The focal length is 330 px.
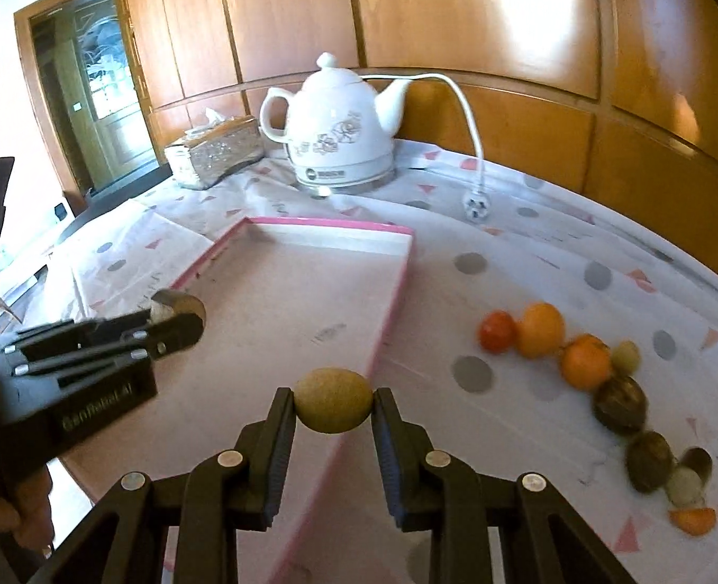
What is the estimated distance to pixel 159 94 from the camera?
92.1cm

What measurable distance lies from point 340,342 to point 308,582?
15.7 cm

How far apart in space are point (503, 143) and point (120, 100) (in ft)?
14.130

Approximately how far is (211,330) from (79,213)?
242.2 cm

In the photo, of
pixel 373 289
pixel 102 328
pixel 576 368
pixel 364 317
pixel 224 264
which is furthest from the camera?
pixel 224 264

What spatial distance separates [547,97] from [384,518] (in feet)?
1.546

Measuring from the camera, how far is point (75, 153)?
2.398m

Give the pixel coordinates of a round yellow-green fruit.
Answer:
[333, 400]

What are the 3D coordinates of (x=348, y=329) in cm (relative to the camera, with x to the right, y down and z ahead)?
(-0.7, 2.7, 23.4)

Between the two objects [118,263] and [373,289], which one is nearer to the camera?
[373,289]

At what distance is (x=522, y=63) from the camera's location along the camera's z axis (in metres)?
0.305

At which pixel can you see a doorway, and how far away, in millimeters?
(91, 99), 2315 millimeters

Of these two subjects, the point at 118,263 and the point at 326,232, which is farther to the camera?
the point at 118,263

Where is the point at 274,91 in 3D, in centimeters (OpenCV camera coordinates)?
(-11.5, -29.4, 39.7)

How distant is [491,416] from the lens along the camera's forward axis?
0.177m

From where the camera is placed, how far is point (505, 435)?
166 mm

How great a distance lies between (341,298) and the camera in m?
0.260

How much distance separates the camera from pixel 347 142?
373 mm

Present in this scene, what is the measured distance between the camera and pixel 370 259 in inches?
11.56
